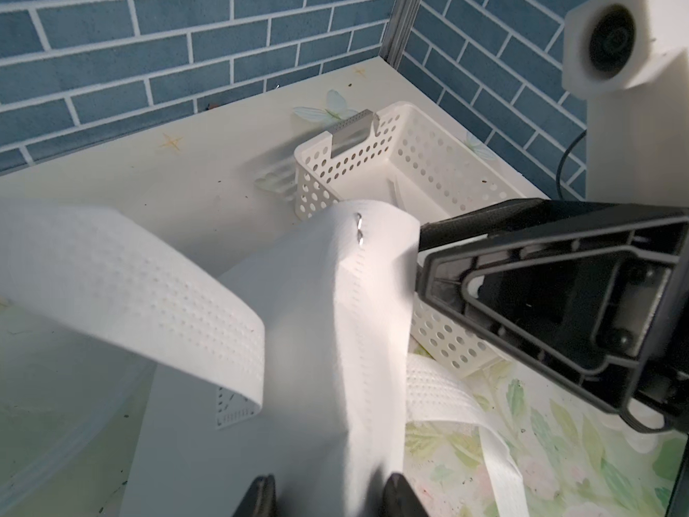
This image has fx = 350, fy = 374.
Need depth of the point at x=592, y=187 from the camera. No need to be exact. 16 centimeters
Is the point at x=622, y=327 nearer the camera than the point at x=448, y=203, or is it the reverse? the point at x=622, y=327
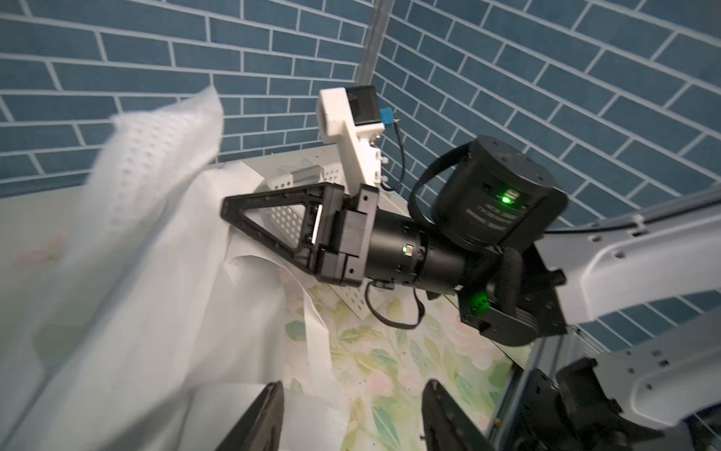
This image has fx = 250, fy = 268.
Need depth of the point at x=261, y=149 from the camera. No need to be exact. 69 centimeters
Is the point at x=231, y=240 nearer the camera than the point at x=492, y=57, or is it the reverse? the point at x=231, y=240
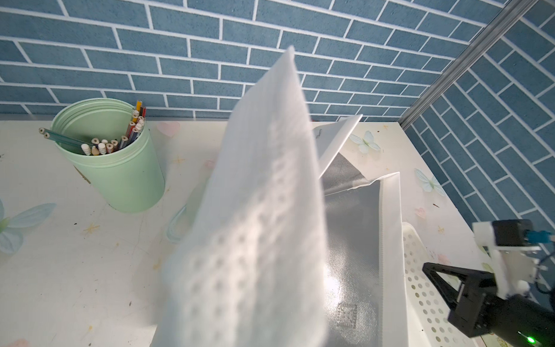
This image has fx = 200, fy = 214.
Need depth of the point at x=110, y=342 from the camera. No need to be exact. 27 centimeters
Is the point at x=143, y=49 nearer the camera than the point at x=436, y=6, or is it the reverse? the point at x=143, y=49
